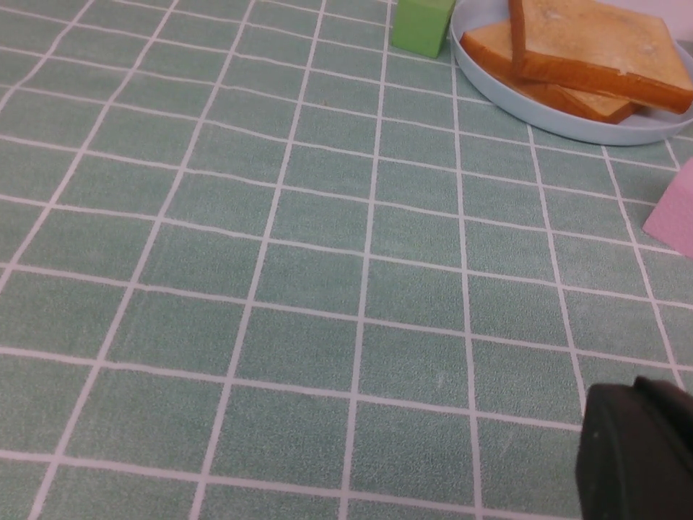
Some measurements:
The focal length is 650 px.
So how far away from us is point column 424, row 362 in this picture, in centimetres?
27.6 centimetres from the camera.

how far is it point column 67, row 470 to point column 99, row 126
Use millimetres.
Somewhere around 202 millimetres.

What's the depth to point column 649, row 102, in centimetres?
The depth is 41.9 centimetres.

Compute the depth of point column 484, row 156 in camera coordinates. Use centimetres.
Its depth is about 40.1 centimetres.

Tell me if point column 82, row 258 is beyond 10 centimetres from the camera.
yes

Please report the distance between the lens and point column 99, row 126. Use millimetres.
Maybe 358 millimetres.

